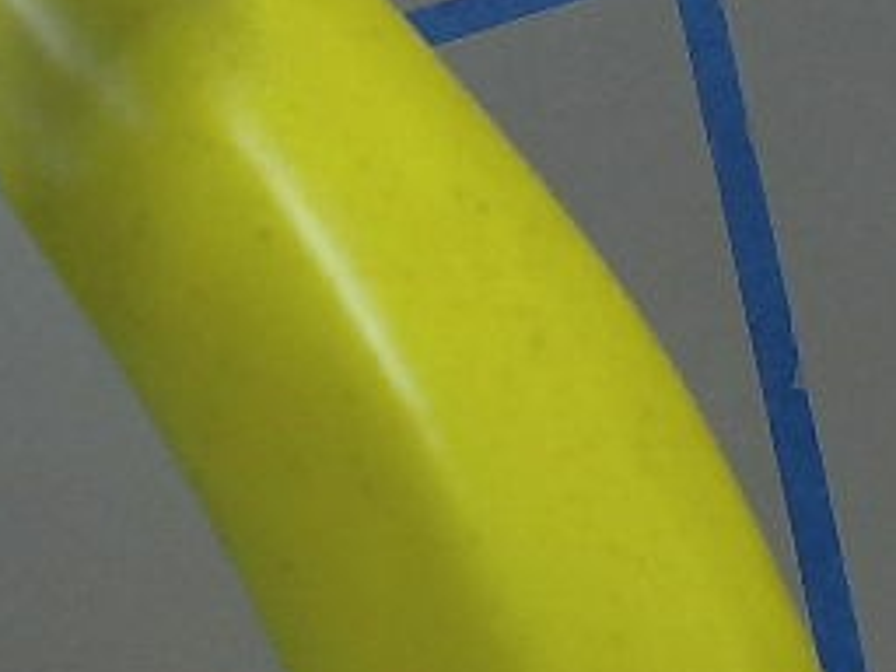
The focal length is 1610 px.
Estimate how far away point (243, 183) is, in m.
0.124
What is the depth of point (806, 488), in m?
0.364
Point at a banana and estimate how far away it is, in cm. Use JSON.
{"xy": [477, 509], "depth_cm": 11.6}
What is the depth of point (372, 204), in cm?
12.3
